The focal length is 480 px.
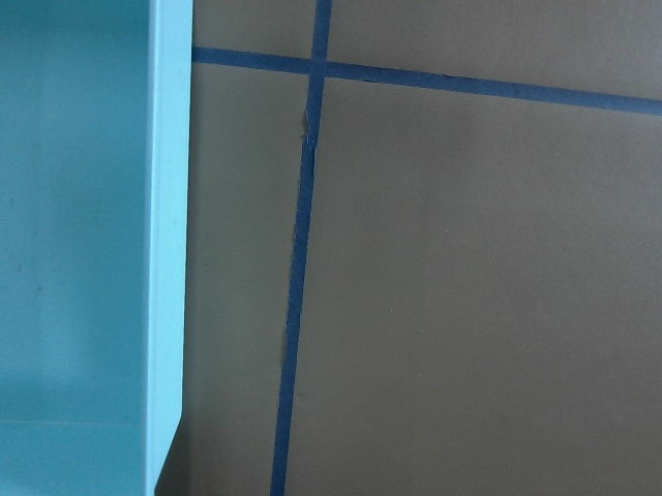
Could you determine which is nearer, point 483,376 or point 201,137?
point 201,137

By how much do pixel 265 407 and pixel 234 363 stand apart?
4.0 centimetres

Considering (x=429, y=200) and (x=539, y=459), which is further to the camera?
(x=539, y=459)

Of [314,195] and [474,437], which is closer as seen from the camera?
[314,195]

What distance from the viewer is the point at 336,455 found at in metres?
0.35

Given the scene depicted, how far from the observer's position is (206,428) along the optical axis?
13.54 inches

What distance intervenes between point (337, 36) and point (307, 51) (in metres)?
0.02

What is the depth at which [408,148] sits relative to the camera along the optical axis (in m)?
0.33

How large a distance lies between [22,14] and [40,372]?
23.8 cm

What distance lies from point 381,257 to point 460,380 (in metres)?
0.11

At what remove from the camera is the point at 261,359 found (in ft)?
1.12

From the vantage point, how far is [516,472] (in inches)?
14.25

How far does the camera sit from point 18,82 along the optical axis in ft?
1.02

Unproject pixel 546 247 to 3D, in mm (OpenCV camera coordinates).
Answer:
(156, 1, 347)

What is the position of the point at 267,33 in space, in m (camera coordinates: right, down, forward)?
(-0.044, -0.143, 0.321)

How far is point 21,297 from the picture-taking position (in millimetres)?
323

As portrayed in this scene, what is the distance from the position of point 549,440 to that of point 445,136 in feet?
0.79

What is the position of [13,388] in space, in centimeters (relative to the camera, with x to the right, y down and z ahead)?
(-21.9, 9.8, 32.8)

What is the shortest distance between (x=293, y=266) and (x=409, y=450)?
0.16 meters

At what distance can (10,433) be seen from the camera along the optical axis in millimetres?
323

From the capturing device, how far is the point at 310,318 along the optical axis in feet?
1.12
